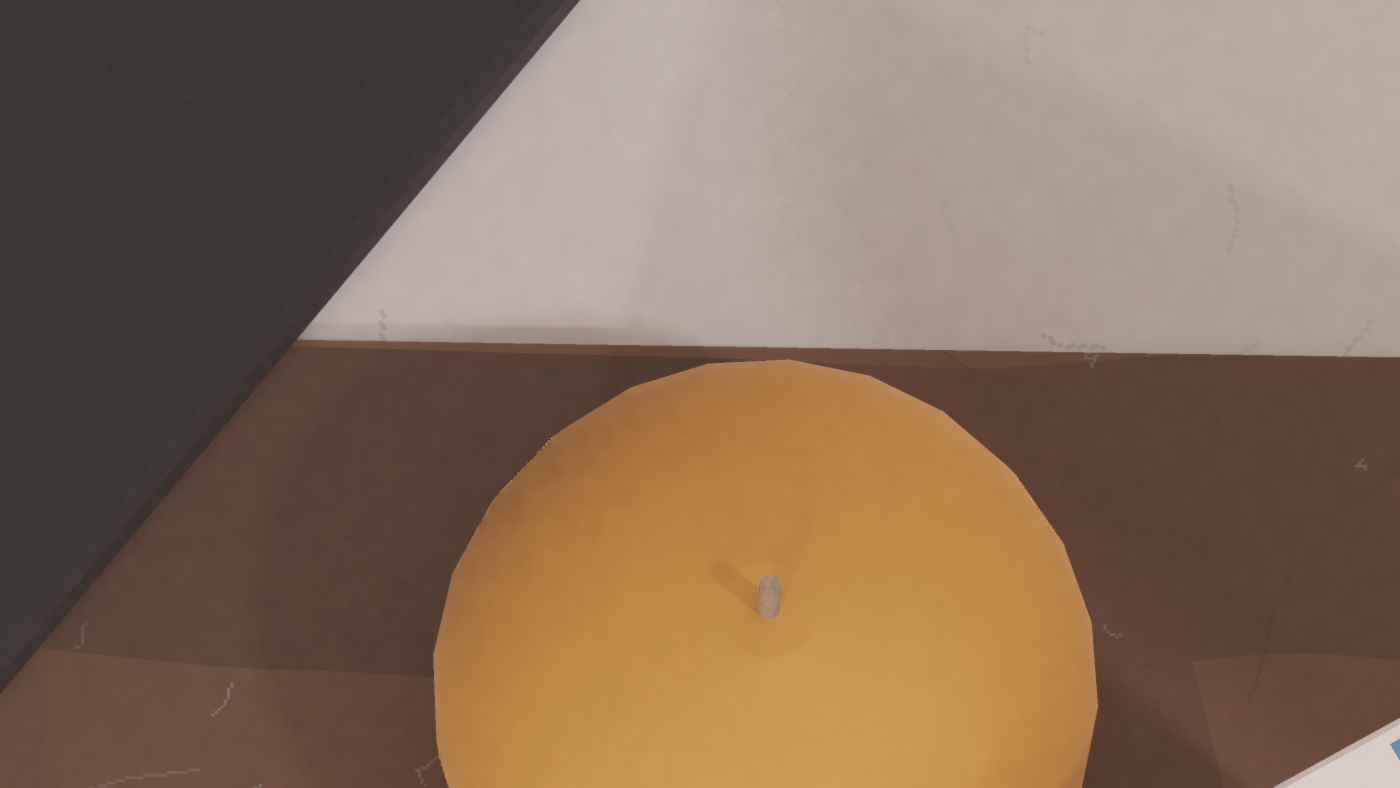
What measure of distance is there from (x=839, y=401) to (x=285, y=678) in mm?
95

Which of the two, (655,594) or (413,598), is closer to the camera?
(655,594)

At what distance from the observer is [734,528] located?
2.249 ft

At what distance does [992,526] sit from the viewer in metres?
0.696

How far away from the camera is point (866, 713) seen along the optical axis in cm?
68.0

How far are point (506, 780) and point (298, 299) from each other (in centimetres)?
9.3

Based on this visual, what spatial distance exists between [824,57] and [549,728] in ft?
0.430

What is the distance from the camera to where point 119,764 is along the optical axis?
75.2cm

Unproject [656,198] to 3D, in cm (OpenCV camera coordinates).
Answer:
(-0.6, -2.6, 77.6)

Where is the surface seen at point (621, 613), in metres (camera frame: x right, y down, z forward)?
(-0.009, 0.025, 0.684)

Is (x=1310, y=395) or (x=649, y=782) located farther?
(x=1310, y=395)

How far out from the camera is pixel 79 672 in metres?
0.755

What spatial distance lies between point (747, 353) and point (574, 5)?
5.2cm

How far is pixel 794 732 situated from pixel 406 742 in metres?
0.088

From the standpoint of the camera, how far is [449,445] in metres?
0.765

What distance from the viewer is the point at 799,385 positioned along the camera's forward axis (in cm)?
70.3

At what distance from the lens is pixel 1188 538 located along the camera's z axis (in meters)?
0.761

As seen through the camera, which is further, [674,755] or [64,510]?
[64,510]

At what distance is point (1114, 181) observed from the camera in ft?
2.550

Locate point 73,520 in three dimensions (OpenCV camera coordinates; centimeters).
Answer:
(-7.9, 1.6, 75.1)
